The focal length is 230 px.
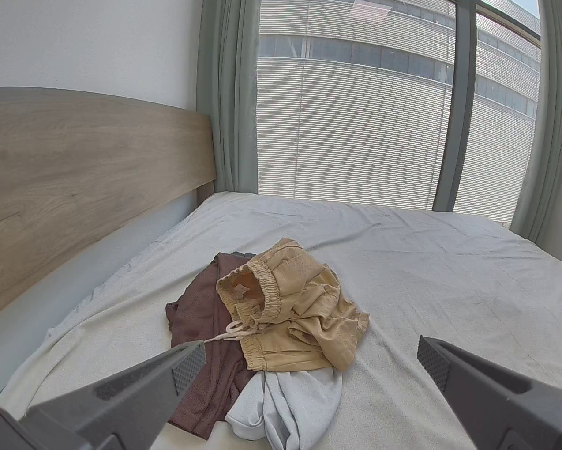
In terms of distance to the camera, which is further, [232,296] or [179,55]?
[179,55]

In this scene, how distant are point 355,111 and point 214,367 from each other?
153.6 centimetres

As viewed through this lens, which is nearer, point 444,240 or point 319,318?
point 319,318

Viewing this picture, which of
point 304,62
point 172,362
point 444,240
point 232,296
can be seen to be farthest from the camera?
point 304,62

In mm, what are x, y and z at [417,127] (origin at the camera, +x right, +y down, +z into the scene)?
(938, -687, 1348)

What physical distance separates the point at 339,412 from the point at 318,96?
5.095ft

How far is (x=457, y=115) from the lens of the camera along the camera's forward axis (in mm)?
1211

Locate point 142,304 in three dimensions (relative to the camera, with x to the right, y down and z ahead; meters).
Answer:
(-0.313, 0.175, 0.460)

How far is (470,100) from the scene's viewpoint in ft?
3.644

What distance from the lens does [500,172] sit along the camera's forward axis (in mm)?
1255

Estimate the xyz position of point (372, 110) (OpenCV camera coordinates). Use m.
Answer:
(0.590, -0.765, 1.341)

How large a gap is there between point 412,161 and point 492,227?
71.6 centimetres

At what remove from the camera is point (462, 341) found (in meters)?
0.368

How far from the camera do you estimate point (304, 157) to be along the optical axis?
1.468m

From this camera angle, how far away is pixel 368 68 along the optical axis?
1255mm

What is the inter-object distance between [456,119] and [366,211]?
0.984 meters

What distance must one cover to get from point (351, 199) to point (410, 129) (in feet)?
2.145

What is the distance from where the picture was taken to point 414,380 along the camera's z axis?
0.305m

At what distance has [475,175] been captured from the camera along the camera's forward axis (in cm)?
129.9

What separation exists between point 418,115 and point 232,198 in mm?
1361

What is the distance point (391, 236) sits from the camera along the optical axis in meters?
0.904

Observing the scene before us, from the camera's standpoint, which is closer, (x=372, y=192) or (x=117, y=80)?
(x=117, y=80)

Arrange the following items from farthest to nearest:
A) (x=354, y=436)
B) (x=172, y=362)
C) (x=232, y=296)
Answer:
(x=232, y=296) → (x=354, y=436) → (x=172, y=362)
